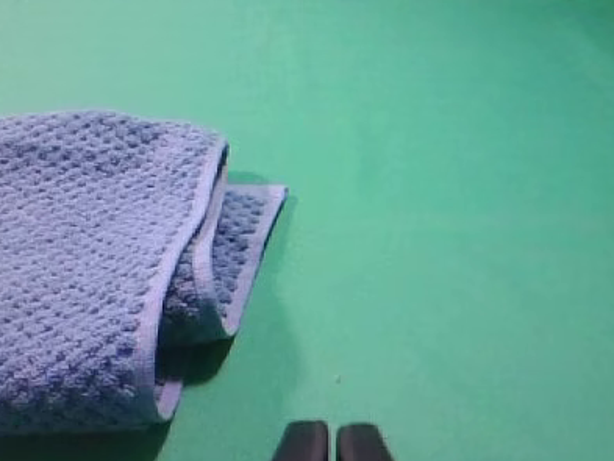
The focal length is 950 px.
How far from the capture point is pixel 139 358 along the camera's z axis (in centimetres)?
26.9

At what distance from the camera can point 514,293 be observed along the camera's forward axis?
0.363 metres

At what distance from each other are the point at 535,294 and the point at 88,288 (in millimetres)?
166

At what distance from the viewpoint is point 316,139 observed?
1.565 feet

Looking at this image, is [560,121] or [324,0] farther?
[324,0]

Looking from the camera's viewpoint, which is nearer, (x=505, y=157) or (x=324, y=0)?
(x=505, y=157)

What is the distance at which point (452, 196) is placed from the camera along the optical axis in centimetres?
42.4

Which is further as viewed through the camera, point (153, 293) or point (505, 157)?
point (505, 157)

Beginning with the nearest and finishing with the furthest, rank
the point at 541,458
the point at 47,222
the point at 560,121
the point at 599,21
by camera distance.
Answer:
1. the point at 541,458
2. the point at 47,222
3. the point at 560,121
4. the point at 599,21

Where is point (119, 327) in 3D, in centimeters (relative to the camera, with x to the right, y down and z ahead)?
(-5.6, 2.9, 28.2)

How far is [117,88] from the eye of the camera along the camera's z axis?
0.545 metres

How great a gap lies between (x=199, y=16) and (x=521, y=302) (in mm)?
364

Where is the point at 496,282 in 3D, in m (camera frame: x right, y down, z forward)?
(0.074, 0.020, 0.369)

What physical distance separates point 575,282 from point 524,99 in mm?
167

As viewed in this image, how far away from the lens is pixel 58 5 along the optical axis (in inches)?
26.60

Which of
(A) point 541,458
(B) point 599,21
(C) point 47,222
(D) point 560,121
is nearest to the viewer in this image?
(A) point 541,458

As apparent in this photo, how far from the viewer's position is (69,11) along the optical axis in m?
0.661

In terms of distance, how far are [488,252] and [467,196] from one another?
4.4 cm

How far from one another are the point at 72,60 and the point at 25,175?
0.192 meters

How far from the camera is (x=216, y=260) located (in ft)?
1.218

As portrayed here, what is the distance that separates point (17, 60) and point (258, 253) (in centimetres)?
28.4

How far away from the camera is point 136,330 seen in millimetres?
279

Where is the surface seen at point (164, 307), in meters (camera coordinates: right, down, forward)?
(-0.046, 0.025, 0.309)
